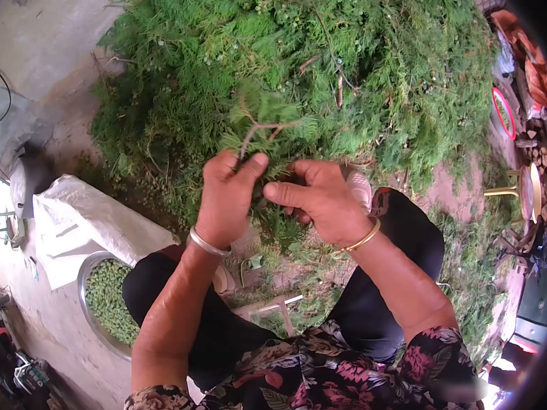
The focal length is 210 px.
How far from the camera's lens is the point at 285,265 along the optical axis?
68.7 centimetres

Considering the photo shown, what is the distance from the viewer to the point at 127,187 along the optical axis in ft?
2.24

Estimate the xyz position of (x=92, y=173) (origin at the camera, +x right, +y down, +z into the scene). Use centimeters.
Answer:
(-80.3, -13.5, 68.0)

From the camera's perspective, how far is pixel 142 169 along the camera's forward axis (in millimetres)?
684

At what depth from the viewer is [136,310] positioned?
10.58 inches

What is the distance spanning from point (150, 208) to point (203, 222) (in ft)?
2.02

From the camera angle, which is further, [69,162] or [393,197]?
[69,162]

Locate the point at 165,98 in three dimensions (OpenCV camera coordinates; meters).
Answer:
(-0.309, -0.313, 0.503)

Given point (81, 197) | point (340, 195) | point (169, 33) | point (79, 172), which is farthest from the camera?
point (79, 172)

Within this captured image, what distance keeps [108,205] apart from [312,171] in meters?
0.69

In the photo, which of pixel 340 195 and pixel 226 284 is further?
pixel 226 284

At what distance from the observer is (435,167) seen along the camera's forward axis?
0.69 metres

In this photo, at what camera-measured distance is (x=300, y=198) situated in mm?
215

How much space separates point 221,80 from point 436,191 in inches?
35.27

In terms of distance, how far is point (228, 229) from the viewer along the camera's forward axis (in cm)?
22.5

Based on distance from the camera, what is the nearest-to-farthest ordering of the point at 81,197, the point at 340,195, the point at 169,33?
1. the point at 340,195
2. the point at 169,33
3. the point at 81,197

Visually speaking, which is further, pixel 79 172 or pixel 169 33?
pixel 79 172

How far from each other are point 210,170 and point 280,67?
1.397 feet

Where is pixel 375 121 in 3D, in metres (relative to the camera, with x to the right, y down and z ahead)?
(0.322, -0.251, 0.565)

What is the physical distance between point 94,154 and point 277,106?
93.0cm

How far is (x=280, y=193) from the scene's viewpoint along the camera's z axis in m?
0.22

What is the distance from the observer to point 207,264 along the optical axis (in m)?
0.22

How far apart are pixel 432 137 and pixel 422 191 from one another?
0.804ft
